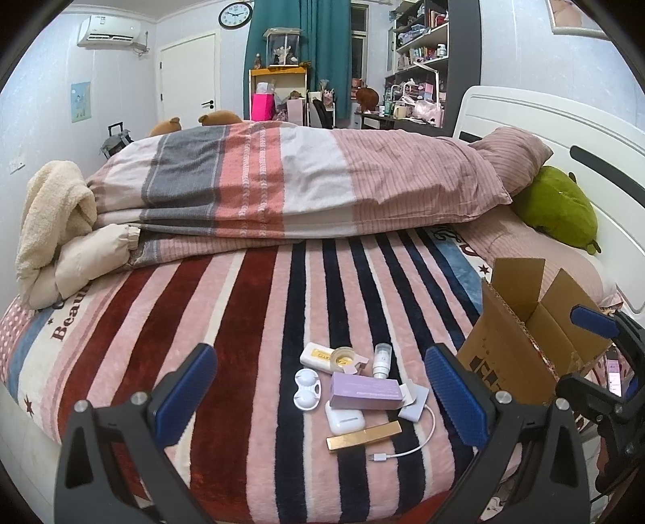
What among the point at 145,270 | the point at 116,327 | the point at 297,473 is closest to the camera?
the point at 297,473

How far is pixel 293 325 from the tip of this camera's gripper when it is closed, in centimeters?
26.6

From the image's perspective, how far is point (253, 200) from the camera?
527 mm

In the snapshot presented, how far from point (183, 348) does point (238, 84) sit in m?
3.073

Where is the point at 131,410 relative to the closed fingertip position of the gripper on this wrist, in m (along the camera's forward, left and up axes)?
(-0.078, 0.061, -0.010)

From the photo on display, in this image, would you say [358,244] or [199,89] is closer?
[358,244]

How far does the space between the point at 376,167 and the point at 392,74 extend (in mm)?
2379

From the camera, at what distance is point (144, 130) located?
2.056 meters

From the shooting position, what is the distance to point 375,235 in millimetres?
641

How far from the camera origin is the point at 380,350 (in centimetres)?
33.6

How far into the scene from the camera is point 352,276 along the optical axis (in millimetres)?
497

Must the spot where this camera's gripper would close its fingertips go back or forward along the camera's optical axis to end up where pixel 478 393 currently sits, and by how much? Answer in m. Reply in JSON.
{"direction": "back", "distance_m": 0.064}

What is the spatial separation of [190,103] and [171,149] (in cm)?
278.2

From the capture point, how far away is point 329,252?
56.7cm

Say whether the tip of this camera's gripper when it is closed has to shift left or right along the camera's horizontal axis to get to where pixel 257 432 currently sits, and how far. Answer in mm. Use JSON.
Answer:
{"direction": "left", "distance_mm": 76}

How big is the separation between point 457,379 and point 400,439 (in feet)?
0.771

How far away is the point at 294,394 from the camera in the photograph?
0.956ft

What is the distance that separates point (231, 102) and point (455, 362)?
3241 millimetres

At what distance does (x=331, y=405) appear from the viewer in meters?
0.262

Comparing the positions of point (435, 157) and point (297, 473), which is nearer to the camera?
point (297, 473)

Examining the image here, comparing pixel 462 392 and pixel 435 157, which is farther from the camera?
pixel 435 157

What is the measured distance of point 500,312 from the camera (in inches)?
8.08

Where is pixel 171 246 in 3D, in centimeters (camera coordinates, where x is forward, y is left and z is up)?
(48.9, 34.1, 5.9)

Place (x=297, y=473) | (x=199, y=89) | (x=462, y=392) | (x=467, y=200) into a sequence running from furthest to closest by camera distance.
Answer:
(x=199, y=89), (x=467, y=200), (x=297, y=473), (x=462, y=392)

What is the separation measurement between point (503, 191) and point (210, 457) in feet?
2.528

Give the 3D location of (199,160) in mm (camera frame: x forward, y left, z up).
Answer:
(526, 307, 283)

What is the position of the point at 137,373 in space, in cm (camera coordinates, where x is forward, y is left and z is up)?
(27.6, 27.9, -15.4)
